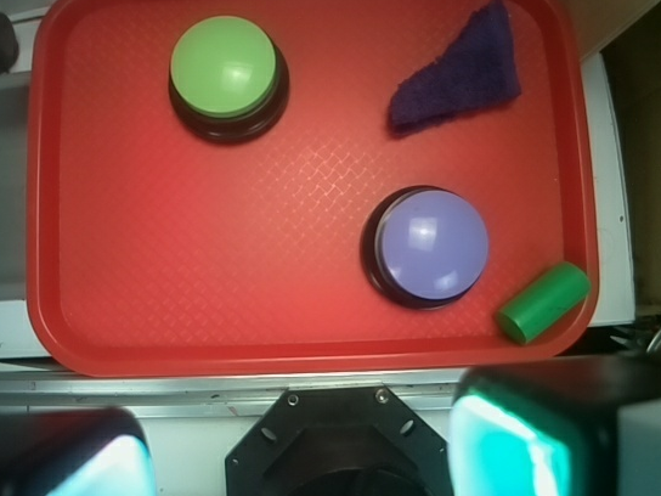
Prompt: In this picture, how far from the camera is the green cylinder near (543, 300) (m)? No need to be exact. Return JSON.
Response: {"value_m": 0.27}

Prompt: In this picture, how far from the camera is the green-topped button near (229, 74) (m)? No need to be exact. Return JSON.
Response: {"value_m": 0.26}

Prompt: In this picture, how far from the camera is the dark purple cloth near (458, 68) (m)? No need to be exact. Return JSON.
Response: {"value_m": 0.28}

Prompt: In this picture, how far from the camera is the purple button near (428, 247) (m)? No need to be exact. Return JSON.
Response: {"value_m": 0.26}

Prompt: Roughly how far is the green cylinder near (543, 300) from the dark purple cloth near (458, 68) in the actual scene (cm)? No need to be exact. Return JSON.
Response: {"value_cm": 18}

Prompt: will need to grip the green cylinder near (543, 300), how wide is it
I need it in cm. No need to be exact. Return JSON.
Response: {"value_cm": 3}

